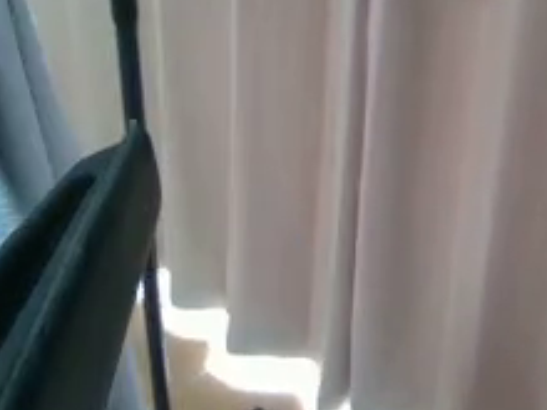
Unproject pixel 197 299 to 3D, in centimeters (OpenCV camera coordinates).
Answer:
(-11.6, 15.7, 137.0)

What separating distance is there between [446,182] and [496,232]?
0.092m

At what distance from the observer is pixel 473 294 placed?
96.3 cm

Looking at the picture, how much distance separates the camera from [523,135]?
0.814 meters

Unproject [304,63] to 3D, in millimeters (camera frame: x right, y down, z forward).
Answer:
(42, -170, 978)

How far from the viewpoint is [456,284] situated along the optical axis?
994 mm

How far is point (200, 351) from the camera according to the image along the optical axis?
1.370 metres

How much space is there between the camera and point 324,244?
1.121m

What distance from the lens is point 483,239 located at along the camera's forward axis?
3.005 feet

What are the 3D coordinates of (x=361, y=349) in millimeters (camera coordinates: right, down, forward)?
(127, 201, 1114)

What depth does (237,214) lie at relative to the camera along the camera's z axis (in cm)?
112.8

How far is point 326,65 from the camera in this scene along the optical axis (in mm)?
976

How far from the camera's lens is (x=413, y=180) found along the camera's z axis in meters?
0.950
